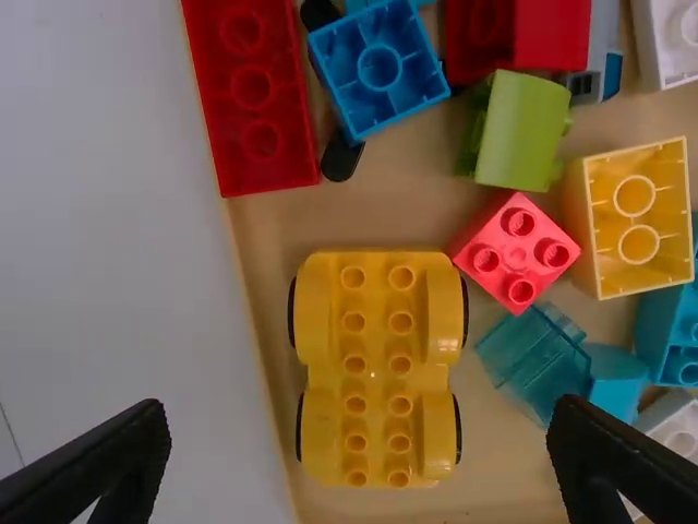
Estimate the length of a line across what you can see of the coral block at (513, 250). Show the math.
Physical span ≈ 3.3 cm
Endpoints: (480, 285), (547, 215)
Span in pixels = √((547 - 480)² + (285 - 215)²) = 97 px
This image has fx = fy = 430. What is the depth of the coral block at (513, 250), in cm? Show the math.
Distance from the camera = focal length · physical span / span in pixels = 430 · 3.3 / 97 = 14.6 cm
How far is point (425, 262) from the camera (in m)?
0.144
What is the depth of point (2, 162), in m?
0.166
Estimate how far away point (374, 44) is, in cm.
12.5
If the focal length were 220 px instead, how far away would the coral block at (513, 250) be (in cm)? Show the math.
Distance from the camera = focal length · physical span / span in pixels = 220 · 3.3 / 97 = 7.5 cm
